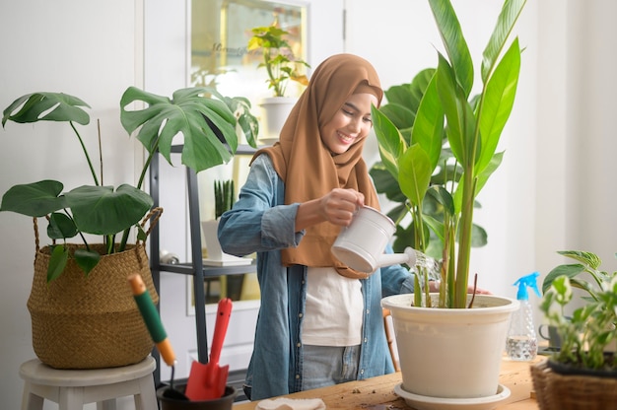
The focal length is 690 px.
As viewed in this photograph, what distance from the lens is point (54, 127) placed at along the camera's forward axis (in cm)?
237

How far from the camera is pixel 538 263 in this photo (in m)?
3.70

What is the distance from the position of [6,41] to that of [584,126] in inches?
104

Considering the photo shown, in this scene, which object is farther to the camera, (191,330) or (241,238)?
(191,330)

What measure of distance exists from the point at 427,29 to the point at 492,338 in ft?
8.22

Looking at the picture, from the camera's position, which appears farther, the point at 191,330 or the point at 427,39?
the point at 427,39

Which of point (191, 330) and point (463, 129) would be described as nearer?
point (463, 129)

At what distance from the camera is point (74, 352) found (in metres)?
1.89

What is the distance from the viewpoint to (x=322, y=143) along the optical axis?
1.75m

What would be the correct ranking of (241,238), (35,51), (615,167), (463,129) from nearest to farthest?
(463,129), (241,238), (35,51), (615,167)

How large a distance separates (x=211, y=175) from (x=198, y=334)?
2.29 feet

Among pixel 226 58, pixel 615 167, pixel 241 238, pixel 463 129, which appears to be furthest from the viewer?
pixel 615 167

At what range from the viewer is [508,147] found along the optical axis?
3.63m

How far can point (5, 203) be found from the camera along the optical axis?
181 centimetres

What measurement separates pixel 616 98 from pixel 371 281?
83.2 inches

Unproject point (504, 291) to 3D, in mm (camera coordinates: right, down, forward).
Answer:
(1033, 455, 3623)

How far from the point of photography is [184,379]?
8.41 feet

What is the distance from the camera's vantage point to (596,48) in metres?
3.34

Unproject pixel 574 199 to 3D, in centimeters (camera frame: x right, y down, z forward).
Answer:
(134, -3, 347)

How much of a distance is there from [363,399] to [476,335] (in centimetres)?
25

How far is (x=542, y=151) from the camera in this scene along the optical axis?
3.66 m

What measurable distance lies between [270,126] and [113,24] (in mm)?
682

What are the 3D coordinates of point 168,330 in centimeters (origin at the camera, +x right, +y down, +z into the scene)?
(-54, 48, 263)
